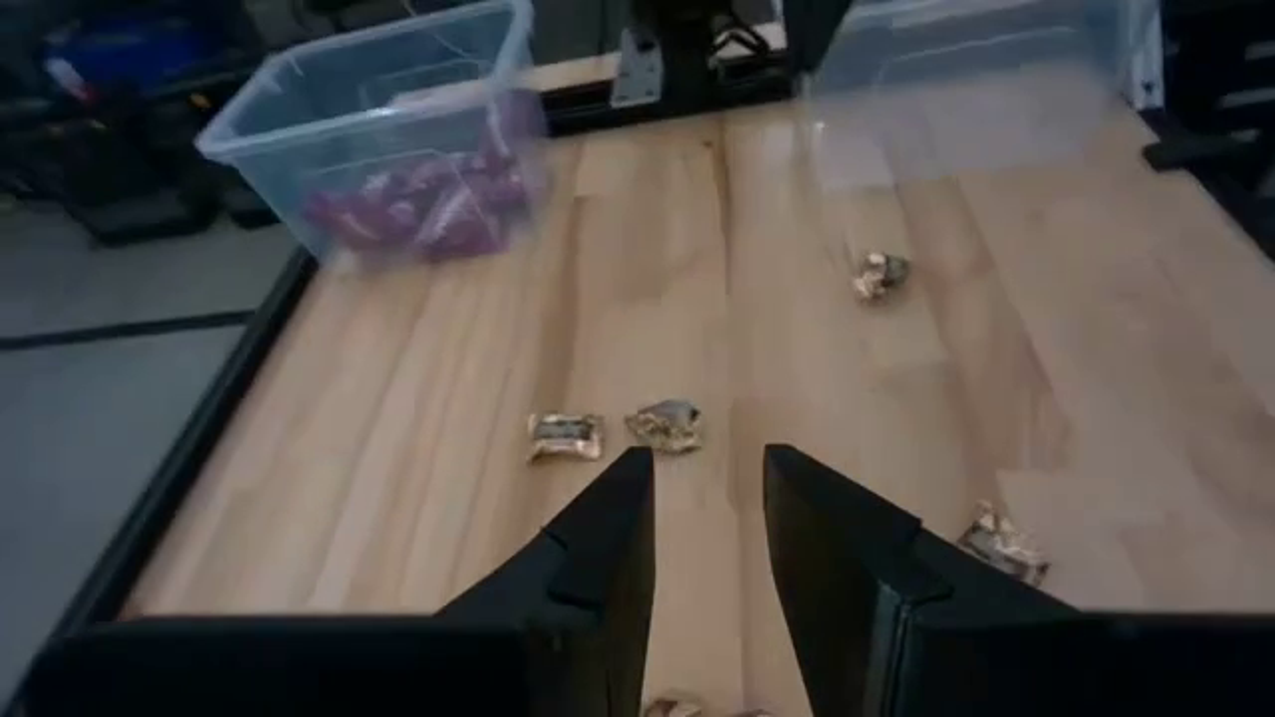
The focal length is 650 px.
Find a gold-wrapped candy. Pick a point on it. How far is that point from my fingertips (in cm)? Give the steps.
Where the fingertips would meet: at (701, 476), depth ≈ 11.0 cm
Gold-wrapped candy: at (564, 435), depth ≈ 40.7 cm
Ahead = object depth - fingertip depth = 40.7 - 11.0 = 29.7 cm
Right of the fingertips ≈ -5.9 cm
Down from the fingertips ≈ 2.6 cm
Distance = √(ahead² + right² + down²) = √(29.7² + (-5.9)² + 2.6²) = 30.4 cm
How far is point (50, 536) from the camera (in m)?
1.612
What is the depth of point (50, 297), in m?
2.404
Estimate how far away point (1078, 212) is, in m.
0.457
